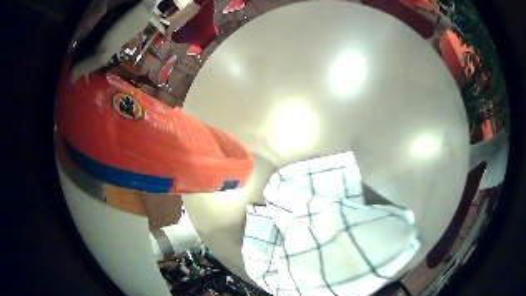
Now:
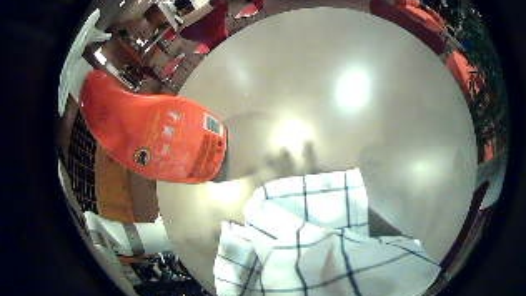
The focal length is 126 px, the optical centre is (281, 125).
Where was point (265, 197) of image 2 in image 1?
[280, 179]
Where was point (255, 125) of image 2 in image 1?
[264, 123]
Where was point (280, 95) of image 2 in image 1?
[281, 96]
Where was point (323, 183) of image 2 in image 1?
[324, 165]
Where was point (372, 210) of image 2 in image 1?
[367, 186]
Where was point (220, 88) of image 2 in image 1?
[226, 93]
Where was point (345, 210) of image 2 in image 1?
[342, 184]
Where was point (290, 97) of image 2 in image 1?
[290, 96]
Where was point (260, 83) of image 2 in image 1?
[262, 86]
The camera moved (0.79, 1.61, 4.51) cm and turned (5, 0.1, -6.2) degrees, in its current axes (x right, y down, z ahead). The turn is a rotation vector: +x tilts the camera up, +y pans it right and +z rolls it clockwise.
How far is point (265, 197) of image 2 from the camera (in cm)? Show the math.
Match in image 1: (280, 179)
Lens distortion: too large to triangulate
Depth by eye ≈ 14.6 cm
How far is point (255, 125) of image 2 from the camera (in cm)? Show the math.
Match in image 1: (264, 123)
Lens distortion: small
With the camera's turn undone = (264, 123) rotated by (-5, -0.1, 6.2) degrees = (263, 132)
Shift in x = 263 - 255 = 8 px, too small to triangulate
Depth by eye ≈ 21.9 cm
